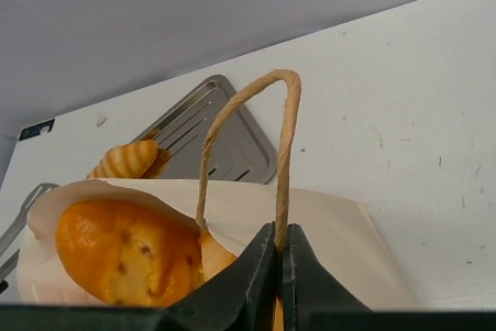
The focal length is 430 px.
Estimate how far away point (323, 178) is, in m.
0.577
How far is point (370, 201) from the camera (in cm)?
53.6
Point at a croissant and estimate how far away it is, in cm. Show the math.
Pixel: (138, 160)
Opposite edges: (102, 158), (168, 158)
Apparent size = 168 - 102 = 66 px
True size ~ 10.8 cm
Distance = focal length * true size / apparent size = 430 * 10.8 / 66 = 70.4 cm
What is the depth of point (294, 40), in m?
0.711
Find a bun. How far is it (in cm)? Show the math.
Pixel: (125, 251)
Opposite edges: (57, 248), (200, 257)
Apparent size = sqrt((200 - 57)**2 + (257 - 248)**2) = 143 px
True size ~ 10.6 cm
Distance = focal length * true size / apparent size = 430 * 10.6 / 143 = 31.9 cm
